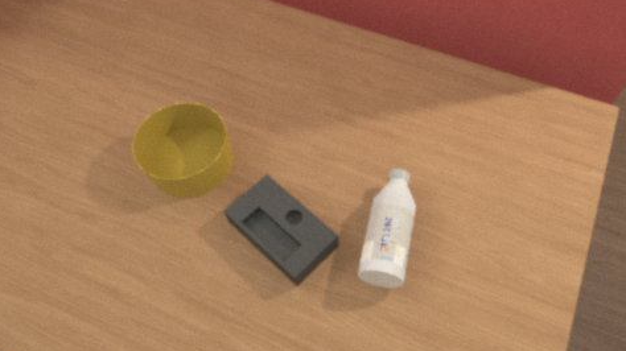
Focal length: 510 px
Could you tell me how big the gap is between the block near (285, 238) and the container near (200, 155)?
5.7 cm
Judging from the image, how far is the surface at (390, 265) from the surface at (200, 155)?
35.8 cm
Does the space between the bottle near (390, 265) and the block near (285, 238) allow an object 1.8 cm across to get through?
yes
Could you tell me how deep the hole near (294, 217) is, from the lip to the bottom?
1.2 cm
